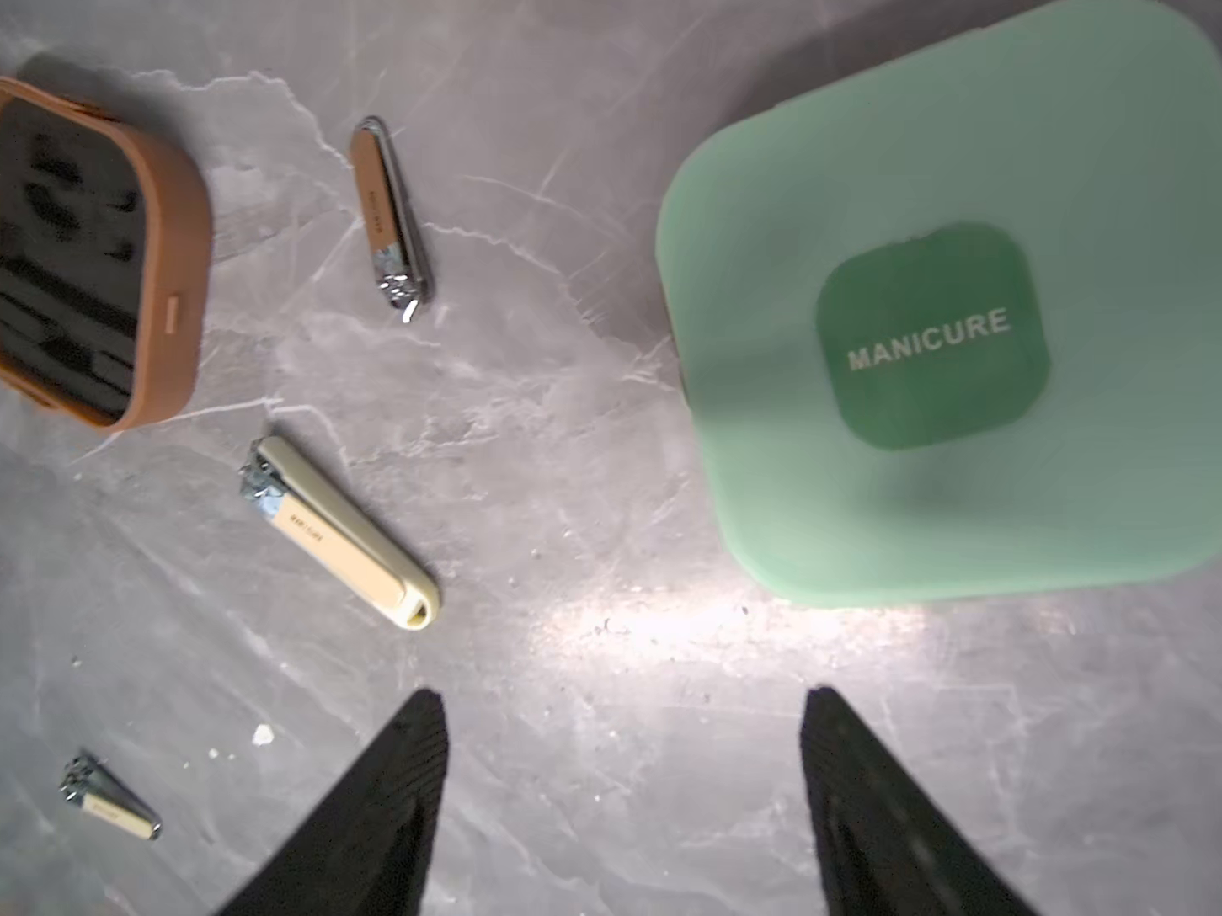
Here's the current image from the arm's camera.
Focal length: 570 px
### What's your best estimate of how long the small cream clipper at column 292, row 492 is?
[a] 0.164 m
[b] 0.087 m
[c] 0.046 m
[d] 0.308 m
[b] 0.087 m

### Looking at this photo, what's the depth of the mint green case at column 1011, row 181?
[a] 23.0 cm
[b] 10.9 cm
[b] 10.9 cm

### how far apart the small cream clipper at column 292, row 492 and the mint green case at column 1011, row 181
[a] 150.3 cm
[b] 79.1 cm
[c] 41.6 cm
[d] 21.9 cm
[d] 21.9 cm

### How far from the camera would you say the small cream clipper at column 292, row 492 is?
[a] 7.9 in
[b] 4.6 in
[a] 7.9 in

